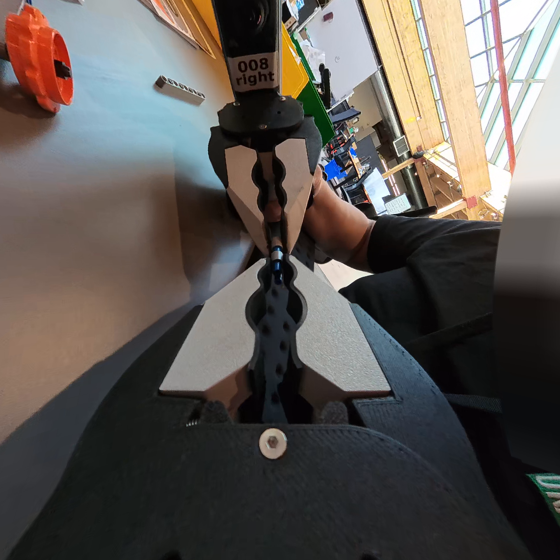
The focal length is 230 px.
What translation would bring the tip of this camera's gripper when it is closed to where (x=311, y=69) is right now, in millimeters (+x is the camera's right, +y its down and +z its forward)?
(197, -1278, 1292)

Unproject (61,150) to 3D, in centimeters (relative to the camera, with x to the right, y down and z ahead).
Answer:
(-11.9, -7.0, 12.7)

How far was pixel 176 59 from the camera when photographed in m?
0.273

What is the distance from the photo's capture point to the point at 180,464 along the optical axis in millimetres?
47

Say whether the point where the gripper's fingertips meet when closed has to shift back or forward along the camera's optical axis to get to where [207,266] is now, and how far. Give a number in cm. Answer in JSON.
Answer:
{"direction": "forward", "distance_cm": 3.5}

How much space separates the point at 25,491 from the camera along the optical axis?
7.7 centimetres

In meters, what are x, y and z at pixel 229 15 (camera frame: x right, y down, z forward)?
(-0.033, -0.173, 0.154)

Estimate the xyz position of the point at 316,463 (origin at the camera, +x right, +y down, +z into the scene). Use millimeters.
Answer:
(7, 37, 47)

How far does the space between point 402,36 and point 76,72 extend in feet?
24.316

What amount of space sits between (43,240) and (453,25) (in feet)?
22.638

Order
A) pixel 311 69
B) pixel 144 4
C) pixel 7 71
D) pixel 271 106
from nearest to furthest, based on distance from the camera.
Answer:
pixel 7 71
pixel 271 106
pixel 144 4
pixel 311 69

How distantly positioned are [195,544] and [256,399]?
4.58 inches

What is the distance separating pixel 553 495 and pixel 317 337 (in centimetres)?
20.4

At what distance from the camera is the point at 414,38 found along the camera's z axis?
16.110 feet

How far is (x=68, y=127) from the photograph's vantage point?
135 mm

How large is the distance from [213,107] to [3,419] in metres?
0.358

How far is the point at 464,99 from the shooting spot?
4684 mm

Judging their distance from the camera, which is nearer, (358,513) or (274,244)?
(358,513)

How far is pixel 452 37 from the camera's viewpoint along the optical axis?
427.9 cm

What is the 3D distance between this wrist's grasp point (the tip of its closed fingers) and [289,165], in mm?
75

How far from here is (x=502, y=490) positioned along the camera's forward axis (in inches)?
6.32

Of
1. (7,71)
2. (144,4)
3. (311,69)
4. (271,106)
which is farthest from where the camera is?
(311,69)

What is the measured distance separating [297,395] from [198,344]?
5.19 inches

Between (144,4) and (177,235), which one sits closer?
(177,235)

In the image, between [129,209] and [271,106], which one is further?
[271,106]

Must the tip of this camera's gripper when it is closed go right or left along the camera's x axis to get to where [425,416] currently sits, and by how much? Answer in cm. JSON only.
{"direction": "right", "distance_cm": 3.7}

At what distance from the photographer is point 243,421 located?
0.136 m
